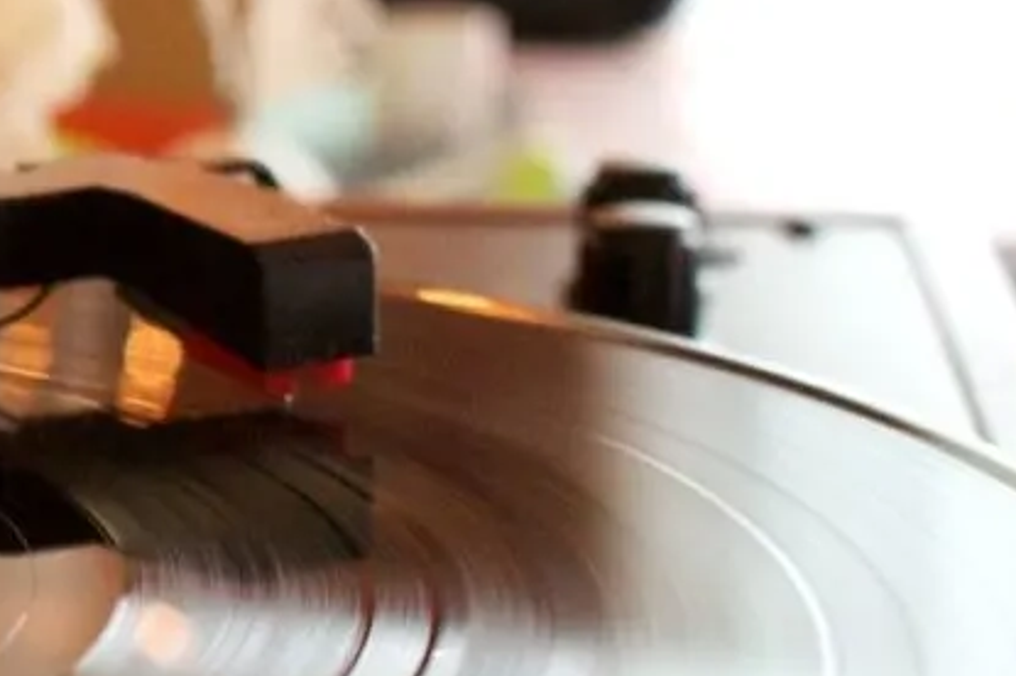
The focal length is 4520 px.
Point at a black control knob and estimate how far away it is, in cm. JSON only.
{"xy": [640, 248], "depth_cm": 58.6}
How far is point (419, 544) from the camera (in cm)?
49.2
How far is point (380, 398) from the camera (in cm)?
53.7
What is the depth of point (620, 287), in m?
0.59
